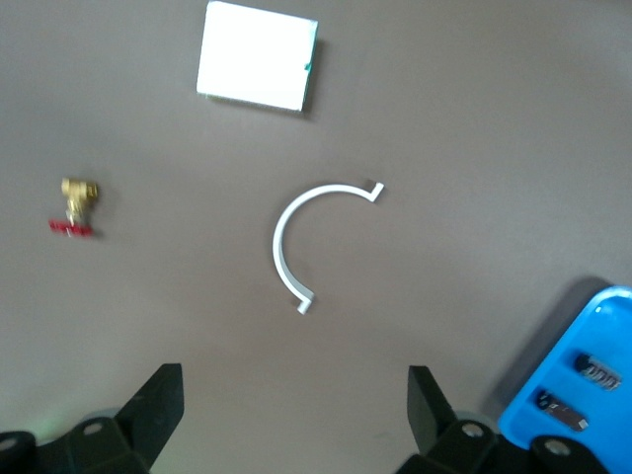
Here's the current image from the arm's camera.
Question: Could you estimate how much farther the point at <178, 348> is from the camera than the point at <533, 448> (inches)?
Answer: 18.2 inches

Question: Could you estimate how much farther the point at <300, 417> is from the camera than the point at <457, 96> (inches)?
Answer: 3.6 inches

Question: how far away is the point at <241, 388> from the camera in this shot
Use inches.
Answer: 22.2 inches

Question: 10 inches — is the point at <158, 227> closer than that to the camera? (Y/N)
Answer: N

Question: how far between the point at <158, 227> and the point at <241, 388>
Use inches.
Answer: 10.3 inches

